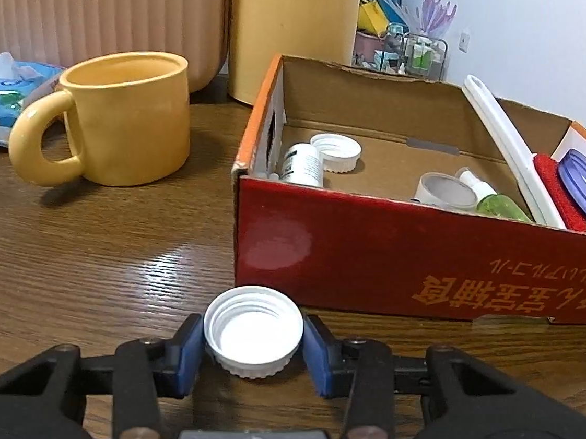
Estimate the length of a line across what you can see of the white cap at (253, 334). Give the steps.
Actual size ≈ 3.8 cm
Opposite edges: (253, 286), (253, 378)
Size in the image = 378 − 286 = 92 px
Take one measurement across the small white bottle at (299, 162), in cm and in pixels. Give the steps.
Actual size ≈ 2.6 cm
Opposite edges: (283, 160), (323, 167)
Size in the image = √((323 − 283)² + (167 − 160)²) = 41 px
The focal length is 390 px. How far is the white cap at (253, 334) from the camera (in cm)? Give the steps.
Distance = focal length × actual size / size in the image = 390 × 3.8 / 92 = 16.1 cm
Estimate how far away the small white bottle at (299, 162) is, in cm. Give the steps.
Distance = focal length × actual size / size in the image = 390 × 2.6 / 41 = 24.7 cm
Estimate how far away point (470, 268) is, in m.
0.16
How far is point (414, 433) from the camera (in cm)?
13.4
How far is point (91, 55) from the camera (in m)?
0.36
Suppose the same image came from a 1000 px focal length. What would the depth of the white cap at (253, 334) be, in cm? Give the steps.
Distance = focal length × actual size / size in the image = 1000 × 3.8 / 92 = 41.3 cm
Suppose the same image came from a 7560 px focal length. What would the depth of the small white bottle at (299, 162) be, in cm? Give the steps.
Distance = focal length × actual size / size in the image = 7560 × 2.6 / 41 = 479.4 cm
